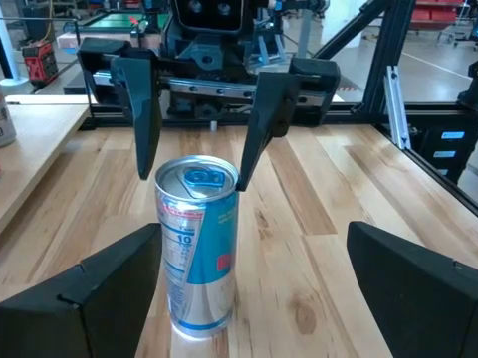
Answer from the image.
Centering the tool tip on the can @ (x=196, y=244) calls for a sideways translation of 2.9 centimetres left.
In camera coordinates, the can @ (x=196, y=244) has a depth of 19.3 centimetres.
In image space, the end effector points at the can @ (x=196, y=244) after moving down.
